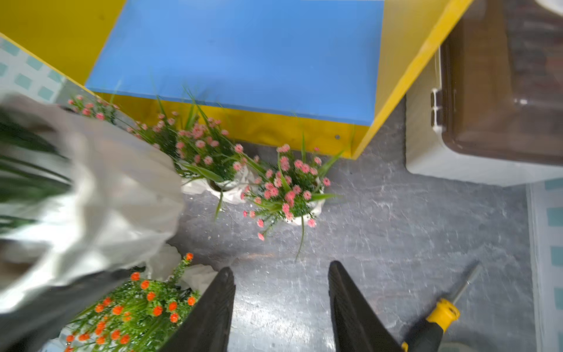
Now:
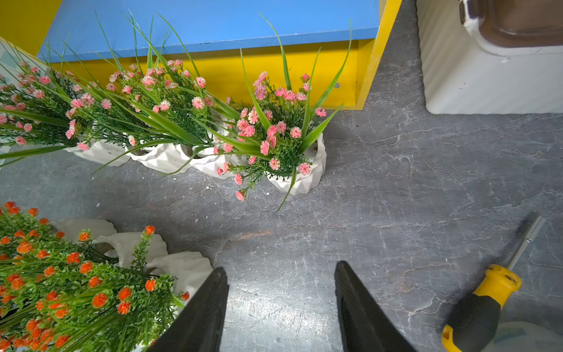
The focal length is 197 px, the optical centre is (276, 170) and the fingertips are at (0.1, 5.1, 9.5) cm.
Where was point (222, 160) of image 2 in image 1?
[239, 193]
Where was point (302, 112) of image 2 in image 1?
[314, 181]
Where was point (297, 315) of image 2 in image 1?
[290, 326]
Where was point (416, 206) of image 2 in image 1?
[390, 246]
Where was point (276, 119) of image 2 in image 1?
[293, 182]
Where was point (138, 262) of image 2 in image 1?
[174, 279]
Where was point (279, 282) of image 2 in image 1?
[277, 297]
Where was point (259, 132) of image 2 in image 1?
[280, 190]
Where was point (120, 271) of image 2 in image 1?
[163, 285]
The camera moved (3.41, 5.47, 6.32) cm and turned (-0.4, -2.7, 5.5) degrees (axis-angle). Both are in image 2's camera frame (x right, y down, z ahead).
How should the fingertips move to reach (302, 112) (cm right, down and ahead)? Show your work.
Same point in image 1: (314, 181)
Lens distortion: small, but non-square pixels can throw off triangulation
Depth ≈ 18.3 cm
Right of the camera ≈ 2.4 cm
Down from the camera ≈ -5.0 cm
Offset = (right, down, depth) - fingertips = (2.4, -5.0, 18.3) - (0.1, 5.1, 9.5) = (2.3, -10.1, 8.8) cm
Between the fingers? no
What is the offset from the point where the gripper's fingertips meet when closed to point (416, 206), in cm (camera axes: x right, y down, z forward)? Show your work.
Same point in image 1: (390, 246)
Lens distortion: small, but non-square pixels can throw off triangulation
Depth ≈ 27.3 cm
Right of the camera ≈ 19.3 cm
Down from the camera ≈ 4.7 cm
Offset = (right, down, depth) - fingertips = (19.3, 4.7, 27.3) - (0.1, 5.1, 9.5) = (19.2, -0.4, 17.8) cm
Between the fingers? no
